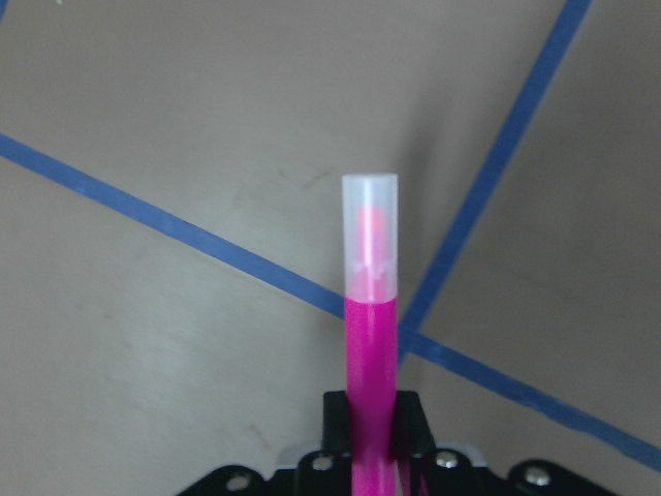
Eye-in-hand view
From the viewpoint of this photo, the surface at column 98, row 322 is 24 centimetres away.
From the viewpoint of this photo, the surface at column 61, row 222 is 23 centimetres away.
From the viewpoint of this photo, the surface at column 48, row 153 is 23 centimetres away.
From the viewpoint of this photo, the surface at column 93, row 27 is 22 centimetres away.
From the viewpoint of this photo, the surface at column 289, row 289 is 23 centimetres away.
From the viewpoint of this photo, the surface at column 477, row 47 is 21 centimetres away.
